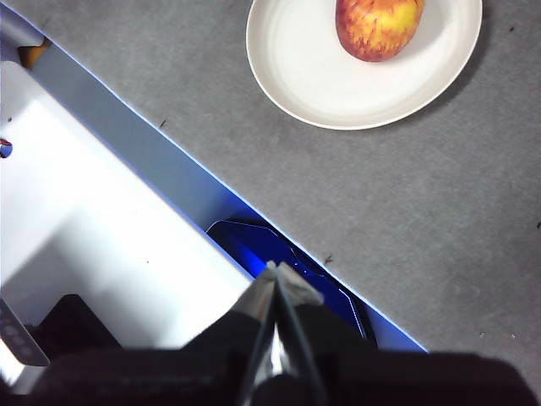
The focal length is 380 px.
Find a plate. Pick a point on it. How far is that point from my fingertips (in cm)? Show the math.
Where the fingertips would meet: pixel (277, 275), depth ≈ 13.4 cm
Plate: pixel (338, 77), depth ≈ 35.8 cm
Ahead = object depth - fingertip depth = 35.8 - 13.4 = 22.4 cm
Right of the fingertips ≈ 5.7 cm
Down from the fingertips ≈ -14.3 cm
Total distance = √(ahead² + right² + down²) = √(22.4² + 5.7² + (-14.3)²) = 27.2 cm
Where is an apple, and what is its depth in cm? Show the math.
Position in the image: (378, 25)
Edges: (336, 31), (415, 31)
Apparent size = 415 - 336 = 79 px
True size ≈ 6.3 cm
Distance = focal length · true size / apparent size = 380 · 6.3 / 79 = 30.3 cm
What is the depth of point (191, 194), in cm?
127.7
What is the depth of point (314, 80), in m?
0.36
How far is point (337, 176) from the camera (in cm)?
34.5
